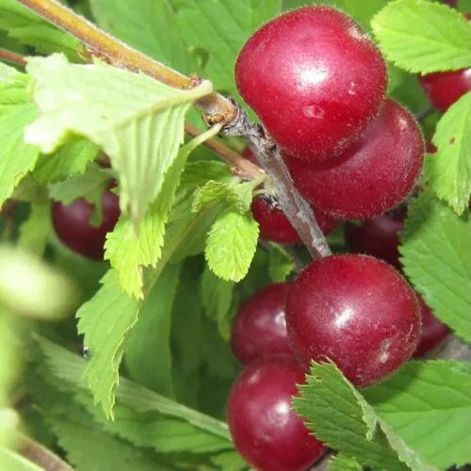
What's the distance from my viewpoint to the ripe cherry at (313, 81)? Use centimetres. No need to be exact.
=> 11 cm.
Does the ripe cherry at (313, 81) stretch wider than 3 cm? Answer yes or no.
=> No.
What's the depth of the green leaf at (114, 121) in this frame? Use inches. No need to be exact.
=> 4 in.
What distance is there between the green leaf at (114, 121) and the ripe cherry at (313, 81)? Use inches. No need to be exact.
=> 1 in.
